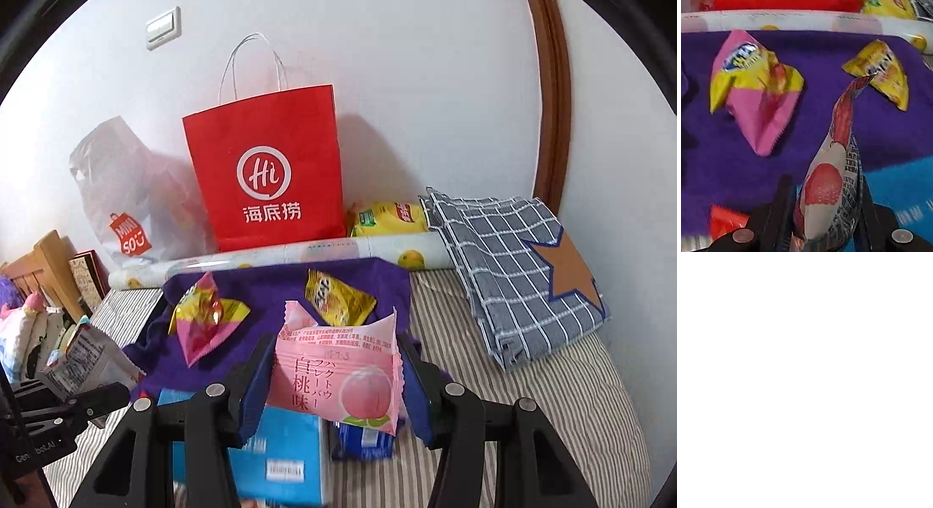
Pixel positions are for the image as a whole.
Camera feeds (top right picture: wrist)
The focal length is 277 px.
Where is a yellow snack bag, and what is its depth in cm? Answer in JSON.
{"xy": [883, 72], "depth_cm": 32.5}
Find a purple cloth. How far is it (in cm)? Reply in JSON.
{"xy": [708, 162], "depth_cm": 22.7}
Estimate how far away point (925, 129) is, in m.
0.319
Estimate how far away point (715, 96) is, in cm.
22.8
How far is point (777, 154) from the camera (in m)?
0.252
